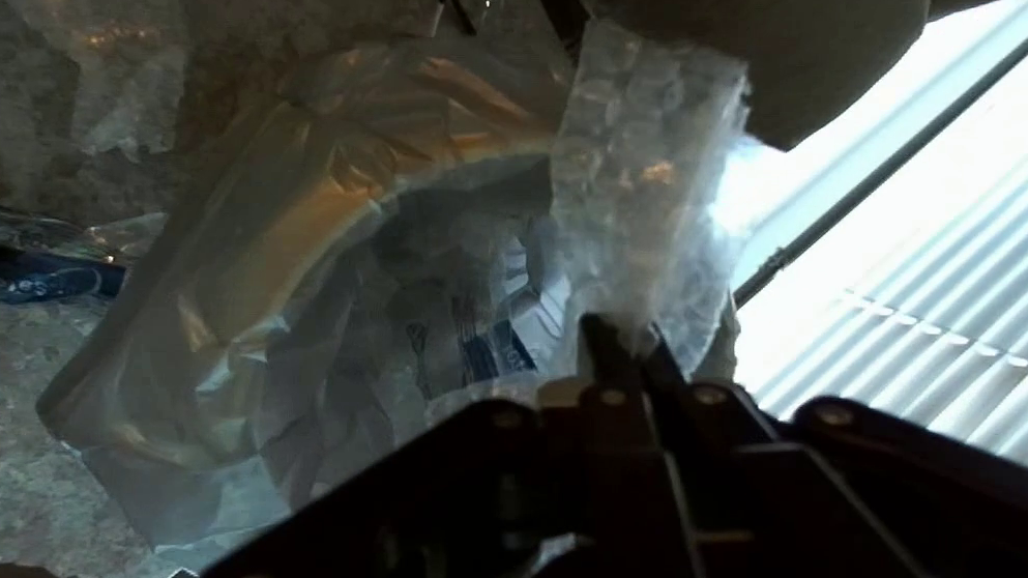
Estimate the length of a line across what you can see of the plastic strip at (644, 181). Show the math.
Real span ≈ 6.3 cm
Edge pixels: (630, 331), (658, 44)
Span in the image = √((658 - 630)² + (331 - 44)²) = 288 px
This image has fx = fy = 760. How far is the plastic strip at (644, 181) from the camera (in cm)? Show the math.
Distance = focal length × real span / span in the image = 760 × 6.3 / 288 = 16.6 cm
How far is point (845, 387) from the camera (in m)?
0.506
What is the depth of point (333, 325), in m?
0.283
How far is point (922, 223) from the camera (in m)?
0.589
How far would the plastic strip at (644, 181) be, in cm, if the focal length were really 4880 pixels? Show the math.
Distance = focal length × real span / span in the image = 4880 × 6.3 / 288 = 106.8 cm
